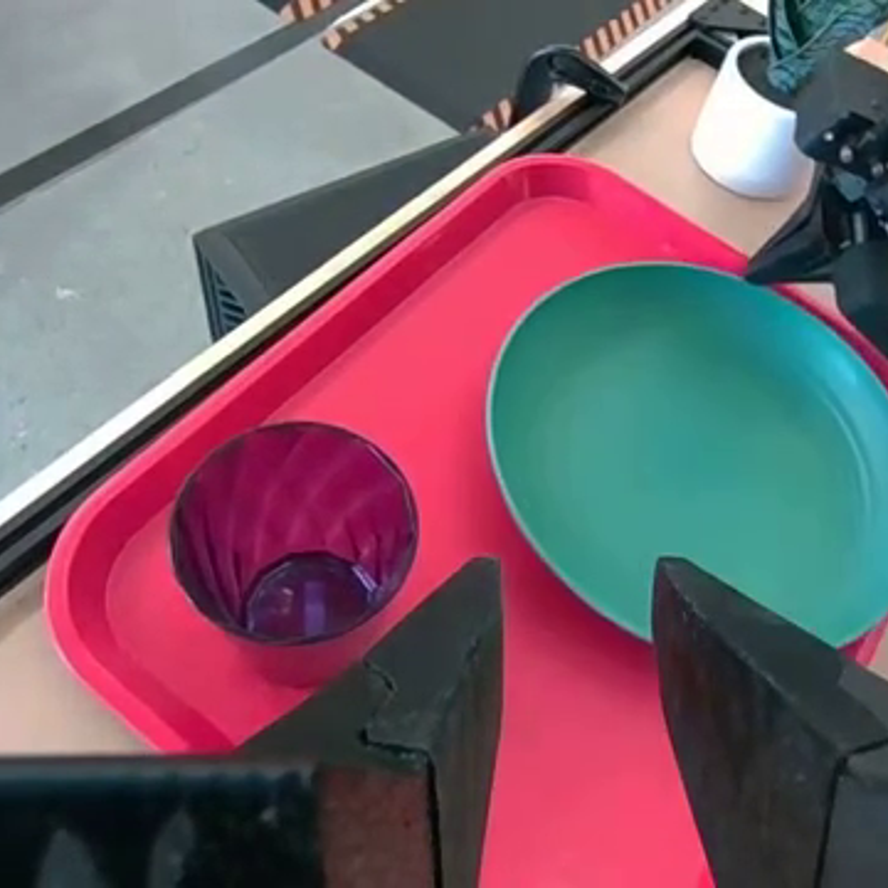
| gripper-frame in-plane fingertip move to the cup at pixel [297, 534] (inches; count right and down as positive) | (-4.4, 4.4) |
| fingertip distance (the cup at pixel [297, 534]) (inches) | 11.6 |
